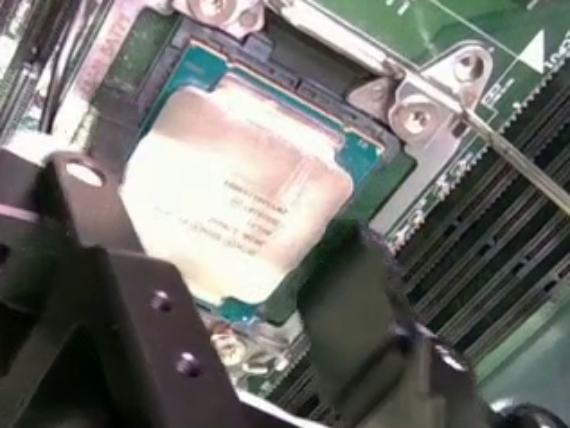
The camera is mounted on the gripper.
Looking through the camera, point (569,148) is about 15.5 centimetres away.
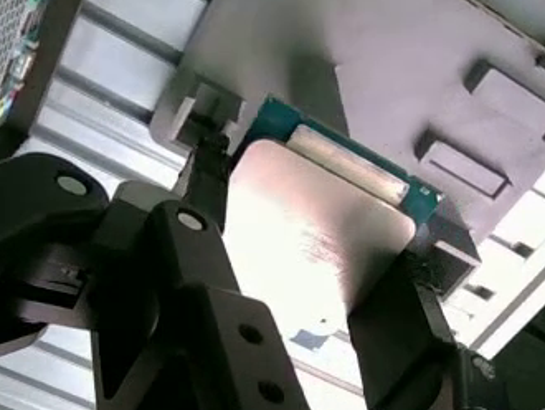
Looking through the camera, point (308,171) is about 13.7 centimetres away.
